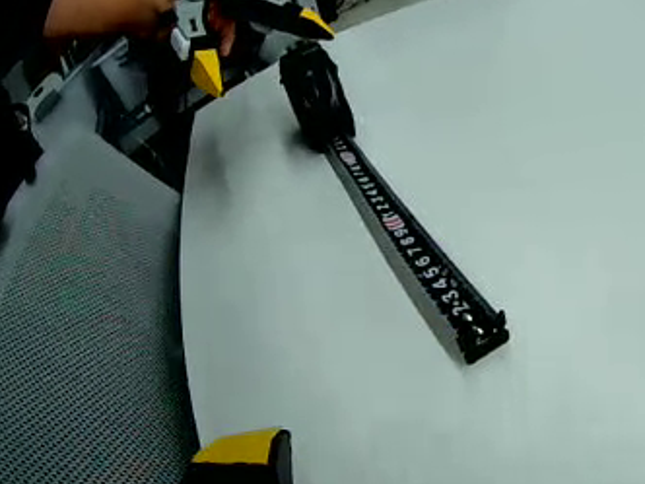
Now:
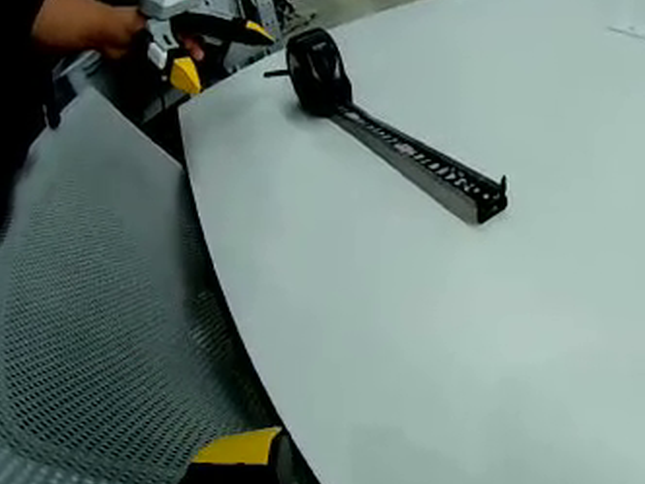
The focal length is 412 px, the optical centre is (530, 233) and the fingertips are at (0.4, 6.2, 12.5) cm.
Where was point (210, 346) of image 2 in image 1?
[174, 424]
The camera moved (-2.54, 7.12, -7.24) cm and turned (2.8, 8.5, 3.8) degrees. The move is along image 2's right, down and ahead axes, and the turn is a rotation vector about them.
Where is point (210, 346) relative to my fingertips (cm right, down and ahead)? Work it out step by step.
Same point in image 1: (174, 424)
Lens distortion: too large to triangulate
Depth by eye ≈ 19.8 cm
Right of the camera ≈ -20.5 cm
Down from the camera ≈ 7.3 cm
From the fingertips = (right, down, depth) - fingertips = (-20.5, 7.3, 19.8) - (0.4, 6.2, 12.5) = (-20.9, 1.1, 7.3) cm
Is that point where the fingertips would close? no
